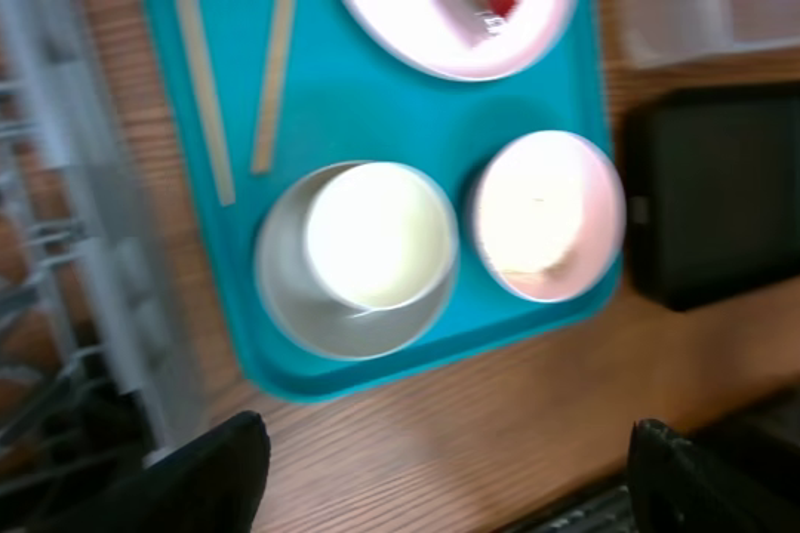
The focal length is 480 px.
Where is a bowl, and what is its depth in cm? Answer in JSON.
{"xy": [548, 208], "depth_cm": 37.1}
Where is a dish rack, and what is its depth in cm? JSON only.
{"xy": [104, 413], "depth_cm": 27.3}
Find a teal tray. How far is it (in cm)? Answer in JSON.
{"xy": [375, 111], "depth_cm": 32.8}
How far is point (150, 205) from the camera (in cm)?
28.4
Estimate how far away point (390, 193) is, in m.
0.262
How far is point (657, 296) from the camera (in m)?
0.415
